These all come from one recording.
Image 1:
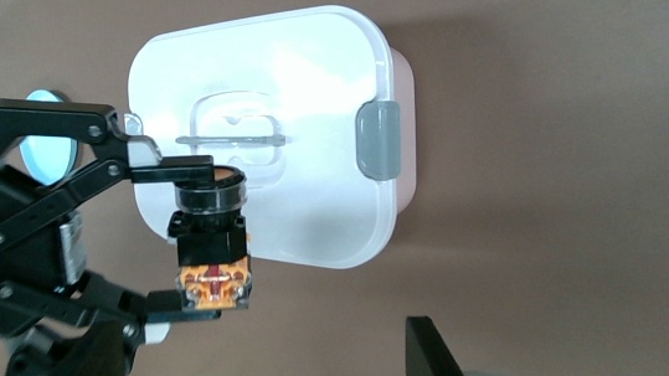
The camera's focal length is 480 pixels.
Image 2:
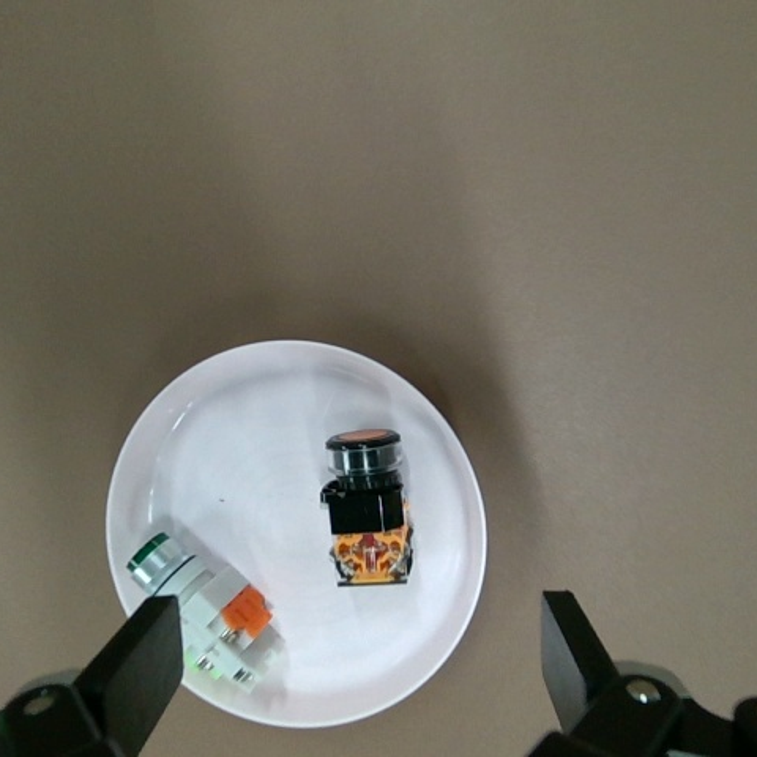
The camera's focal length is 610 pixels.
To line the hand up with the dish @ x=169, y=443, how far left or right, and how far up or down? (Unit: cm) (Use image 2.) 10.4 left, 1.1 up
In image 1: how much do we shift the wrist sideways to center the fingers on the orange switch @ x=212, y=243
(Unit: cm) 2.6 left
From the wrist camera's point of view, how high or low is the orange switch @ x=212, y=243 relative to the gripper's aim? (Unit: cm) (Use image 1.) 1.3 up
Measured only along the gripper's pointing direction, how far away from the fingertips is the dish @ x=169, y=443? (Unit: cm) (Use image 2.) 14.5
